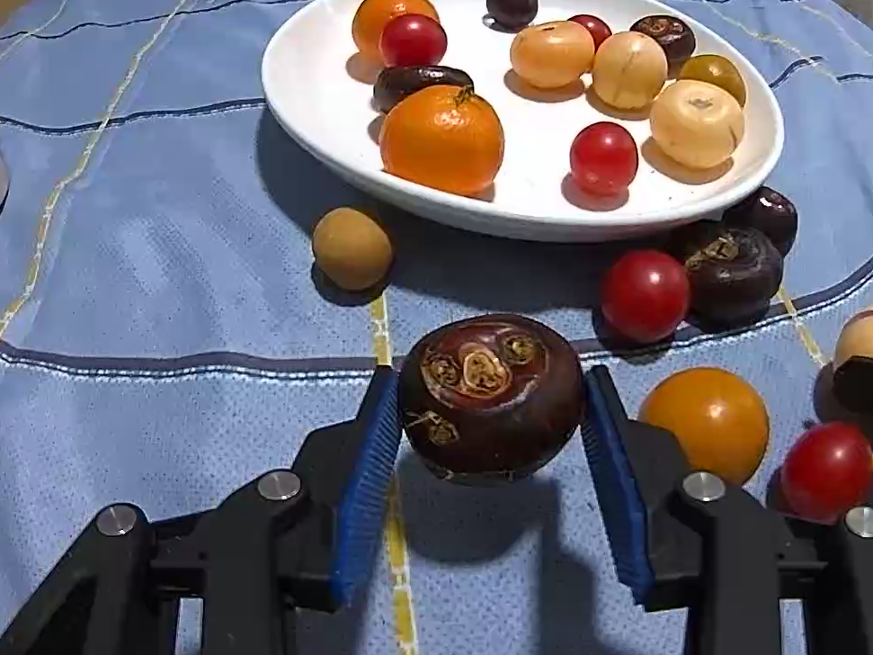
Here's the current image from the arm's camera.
Q1. A person stands opposite the camera, facing it. Is 'reach left from the small tan fruit located at (351,249)' the right advice for getting the dark brown mangosteen-like fruit located at (491,396)?
A: yes
B: no
A1. A

Q2. Knock the small red tomato located at (826,470) into the dark brown mangosteen-like fruit located at (491,396): which way does the dark brown mangosteen-like fruit located at (491,396) go on camera, right or left?
A: right
B: left
A2. B

Q3. Would the small tan fruit located at (351,249) need a longer hook than the dark brown mangosteen-like fruit located at (491,396) to pull it in to the camera?
A: no
B: yes
A3. B

Q4. Loading items starting from the right side of the image, is the small tan fruit located at (351,249) loaded before or after the small red tomato located at (826,470)?
A: before
B: after
A4. B

